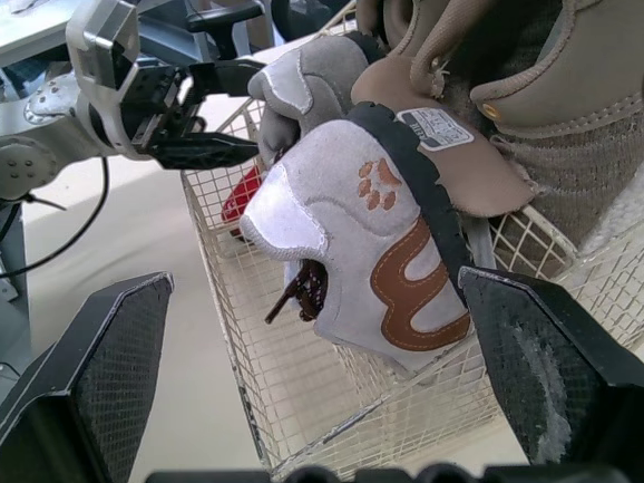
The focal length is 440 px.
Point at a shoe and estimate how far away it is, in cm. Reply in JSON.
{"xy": [366, 212], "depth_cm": 14.9}
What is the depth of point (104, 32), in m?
0.254
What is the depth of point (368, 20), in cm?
24.2
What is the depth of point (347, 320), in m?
0.164
